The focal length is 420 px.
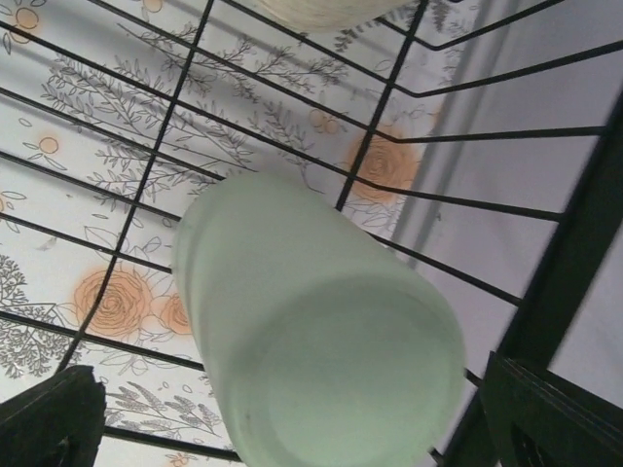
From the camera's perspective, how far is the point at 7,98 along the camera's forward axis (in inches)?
7.68

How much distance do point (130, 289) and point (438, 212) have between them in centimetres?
19.2

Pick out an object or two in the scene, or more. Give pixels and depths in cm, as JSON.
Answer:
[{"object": "mint green cup", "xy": [317, 331], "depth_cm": 9.4}]

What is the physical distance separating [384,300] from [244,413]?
0.134ft

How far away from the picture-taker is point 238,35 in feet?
0.718

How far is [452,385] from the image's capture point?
4.35 inches

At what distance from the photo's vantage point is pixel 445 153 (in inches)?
10.38

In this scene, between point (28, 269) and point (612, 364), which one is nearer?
point (612, 364)

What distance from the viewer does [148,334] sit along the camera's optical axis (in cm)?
23.5

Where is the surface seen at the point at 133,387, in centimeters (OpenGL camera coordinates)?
(-10.5, -9.1, -23.9)

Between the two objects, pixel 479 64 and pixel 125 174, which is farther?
pixel 479 64

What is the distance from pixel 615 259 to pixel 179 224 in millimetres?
213

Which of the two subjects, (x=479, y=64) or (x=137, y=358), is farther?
(x=479, y=64)

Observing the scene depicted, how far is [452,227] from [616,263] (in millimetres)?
95

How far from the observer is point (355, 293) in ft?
0.315

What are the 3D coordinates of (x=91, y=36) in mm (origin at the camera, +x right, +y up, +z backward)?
(-108, 97, -200)

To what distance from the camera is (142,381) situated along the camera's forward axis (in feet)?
0.788

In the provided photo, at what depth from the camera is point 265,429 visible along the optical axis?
0.093 metres
